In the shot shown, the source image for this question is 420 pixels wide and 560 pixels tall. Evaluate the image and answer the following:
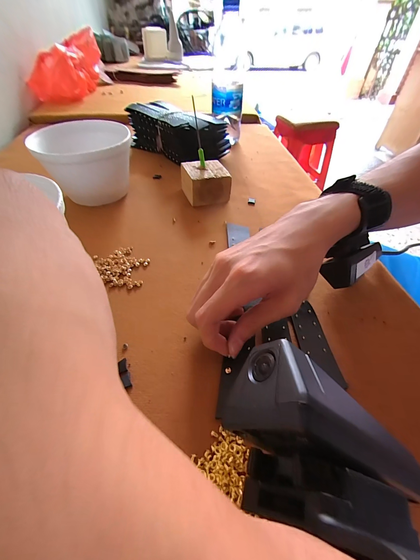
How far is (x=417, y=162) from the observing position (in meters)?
0.235

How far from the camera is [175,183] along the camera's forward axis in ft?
1.354

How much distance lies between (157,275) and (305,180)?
1.090 feet

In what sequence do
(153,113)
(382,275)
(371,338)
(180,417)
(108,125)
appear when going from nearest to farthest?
(180,417), (371,338), (382,275), (108,125), (153,113)

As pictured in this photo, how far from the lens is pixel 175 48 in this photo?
1.376 m

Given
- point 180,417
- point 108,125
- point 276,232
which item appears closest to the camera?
point 180,417

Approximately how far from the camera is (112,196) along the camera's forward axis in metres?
0.359

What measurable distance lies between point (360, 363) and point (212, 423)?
0.132 meters

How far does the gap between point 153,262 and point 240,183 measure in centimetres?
23.1

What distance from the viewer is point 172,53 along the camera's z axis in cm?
138.7

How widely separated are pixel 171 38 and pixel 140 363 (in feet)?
5.983

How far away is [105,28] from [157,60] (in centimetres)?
40.0

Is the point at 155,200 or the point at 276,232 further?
the point at 155,200

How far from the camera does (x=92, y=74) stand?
82.0 cm

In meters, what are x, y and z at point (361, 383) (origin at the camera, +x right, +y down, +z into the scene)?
(0.119, 0.081, 0.189)

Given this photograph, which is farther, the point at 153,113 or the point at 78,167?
the point at 153,113

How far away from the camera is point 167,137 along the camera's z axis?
45.1 centimetres

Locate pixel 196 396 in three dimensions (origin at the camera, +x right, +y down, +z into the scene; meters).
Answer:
(-0.010, 0.088, 0.181)

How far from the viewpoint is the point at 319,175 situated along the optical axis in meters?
1.757

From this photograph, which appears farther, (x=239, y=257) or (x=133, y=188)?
(x=133, y=188)

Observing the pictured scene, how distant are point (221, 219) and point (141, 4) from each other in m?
2.643

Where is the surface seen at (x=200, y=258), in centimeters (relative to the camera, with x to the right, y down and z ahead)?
(-1.2, -2.6, 28.5)

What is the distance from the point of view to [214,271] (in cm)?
18.4
